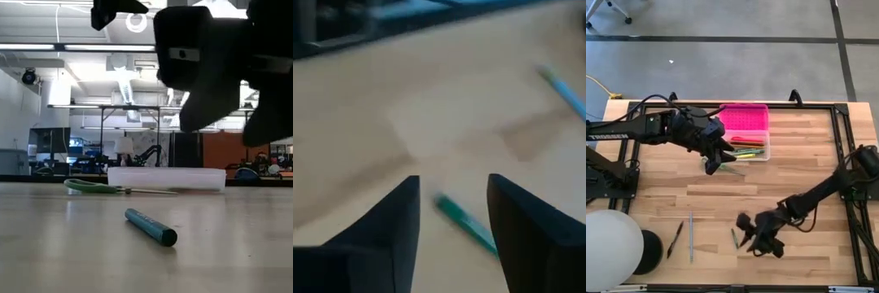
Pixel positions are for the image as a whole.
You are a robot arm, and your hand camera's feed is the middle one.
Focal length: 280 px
To grab the green pen at (463,221), do I steer left or right?
Answer:
right
Estimate how much forward motion is left before the fingertips come level with the green pen at (463,221). (Unit: centimetres) Roughly is fine.
Answer:
4 centimeters
What vertical correction in the tool frame aligns the tool tip with the green pen at (463,221), in centimetres? Roughly is fine.
Answer:
down: 5 centimeters
